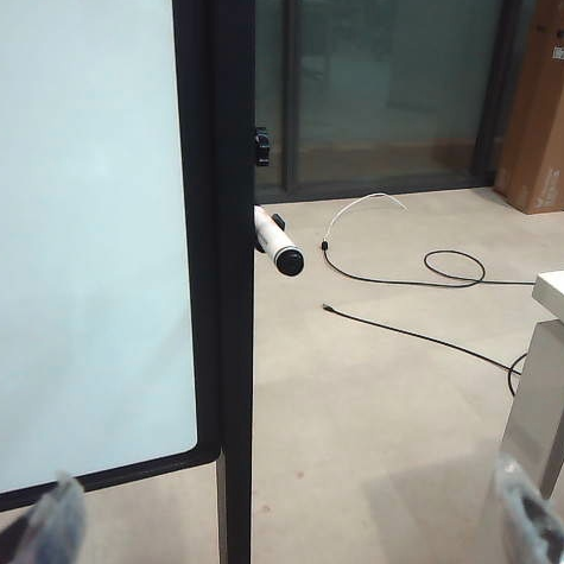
> Left or right of the claw is the glossy pale whiteboard @ (73,233)?
left
> If the hand keeps moving straight where it points, how far until the fingertips are level with the slim white-barrelled pen @ (274,241)?
approximately 19.8 cm
> Does the end effector need a leftward or rightward shift to align with the slim white-barrelled pen @ (274,241)?
left
